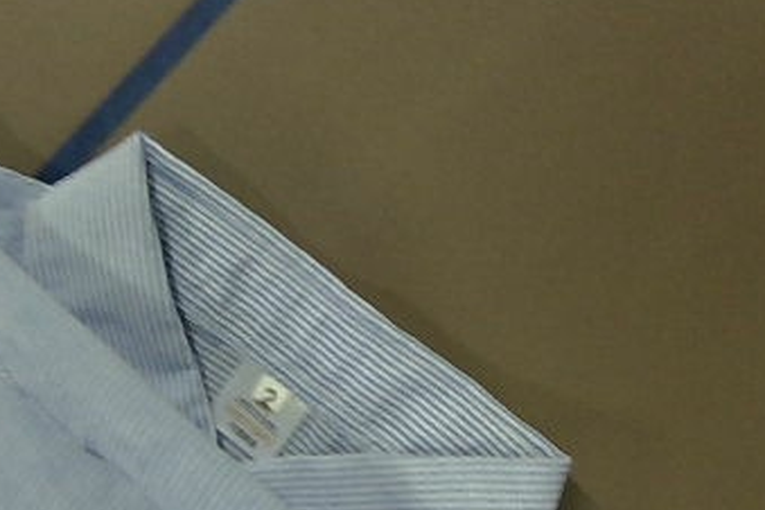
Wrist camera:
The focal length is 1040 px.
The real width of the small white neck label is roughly 1 inch.
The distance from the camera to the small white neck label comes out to 13 inches.
